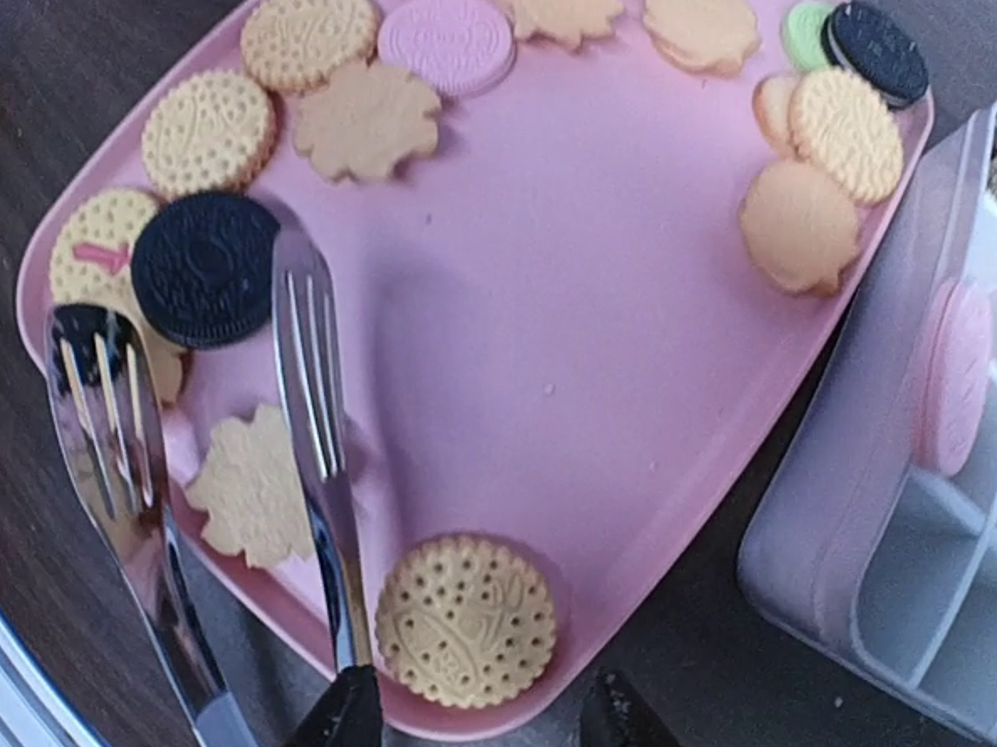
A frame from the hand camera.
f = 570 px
the pink tray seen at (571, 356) left/right of gripper = right
the pale pink round cookie seen at (452, 39) approach depth from fingertips (inches) = 5.1
gripper approach offset of the pink tray (inches) = 3.3
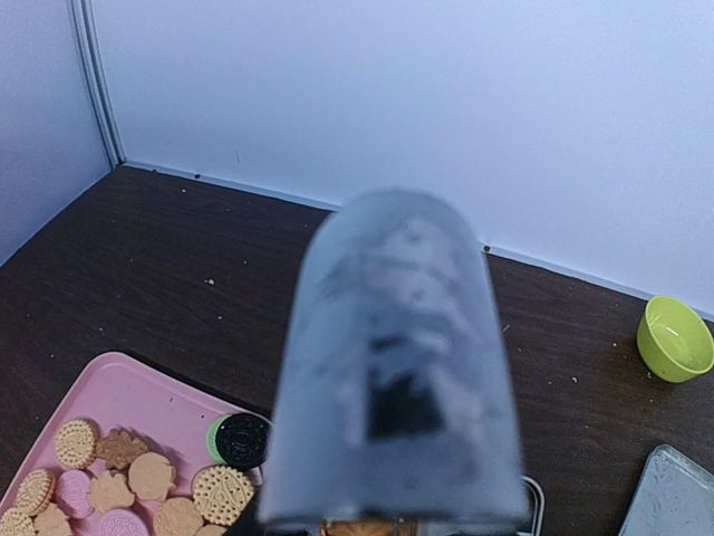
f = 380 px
the pink tray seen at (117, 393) left/right of gripper = left
the pink tray approach depth from fingertips (inches) = 6.2
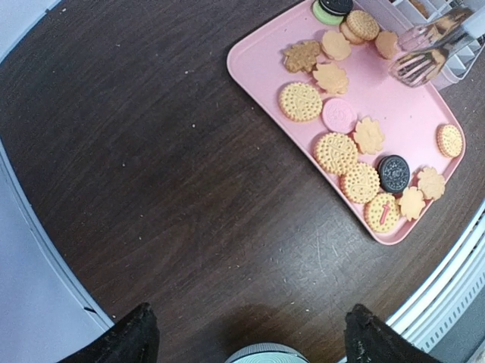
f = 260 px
the pale pink round cookie left/right of gripper = right
the pale pink round cookie approach depth from fingertips (inches) = 8.6
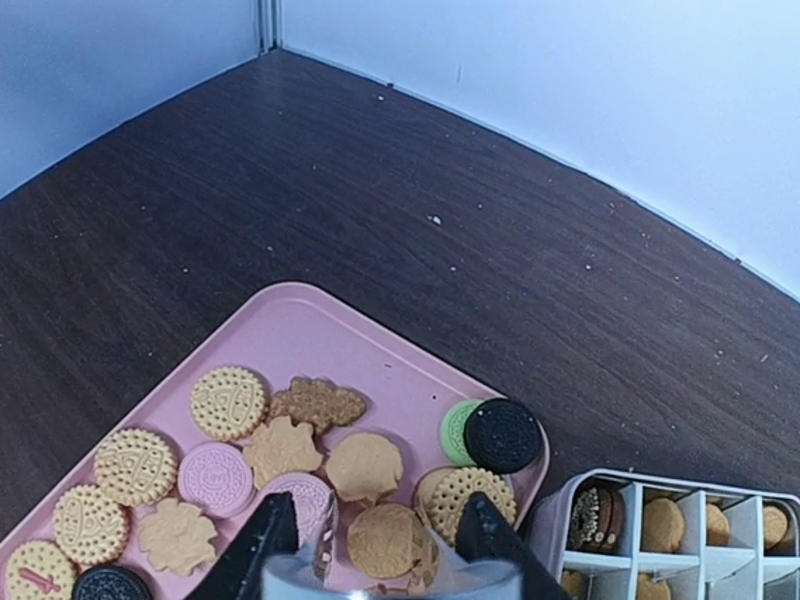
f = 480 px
the pink tray seen at (294, 329) left/right of gripper = left
the pink tray seen at (294, 329) approach depth from fingertips (inches) = 8.2
